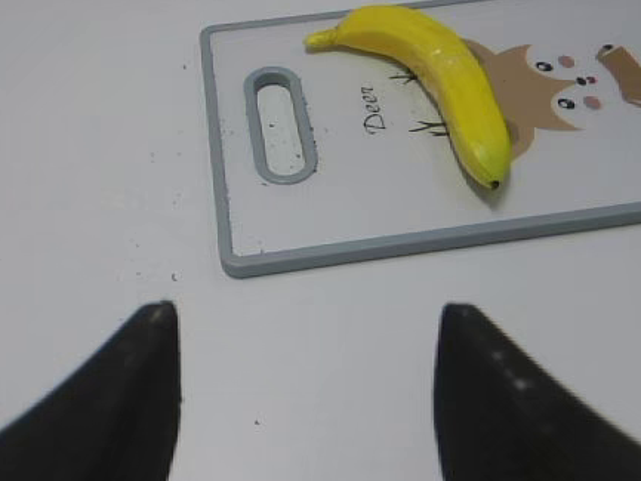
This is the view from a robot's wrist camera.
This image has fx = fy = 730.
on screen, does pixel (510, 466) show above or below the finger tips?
Pixel (510, 466) appears below the finger tips in the frame.
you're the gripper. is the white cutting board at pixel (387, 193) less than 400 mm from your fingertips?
Yes
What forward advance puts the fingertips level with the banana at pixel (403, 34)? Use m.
About 0.404 m.
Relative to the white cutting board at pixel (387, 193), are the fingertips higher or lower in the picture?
The fingertips are lower in the picture.
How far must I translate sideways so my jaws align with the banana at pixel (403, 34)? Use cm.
7.3 cm to the right, approximately.
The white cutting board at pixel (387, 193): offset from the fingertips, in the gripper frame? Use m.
It's 0.054 m to the right, 0.102 m down and 0.309 m forward.
